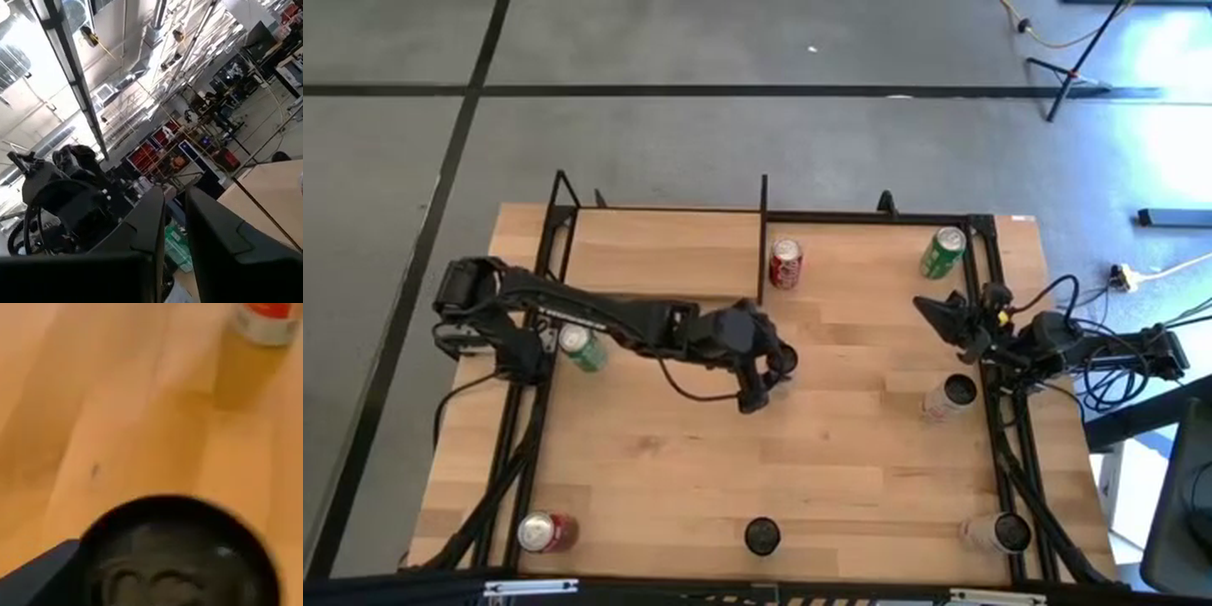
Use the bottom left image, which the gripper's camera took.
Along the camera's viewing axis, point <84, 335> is 15.3 inches out.
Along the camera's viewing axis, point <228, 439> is 13.1 inches out.
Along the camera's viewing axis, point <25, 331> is 15.4 inches out.
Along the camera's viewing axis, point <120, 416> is 13.4 inches out.
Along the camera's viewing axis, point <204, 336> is 15.5 inches out.
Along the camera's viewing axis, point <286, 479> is 12.4 inches out.
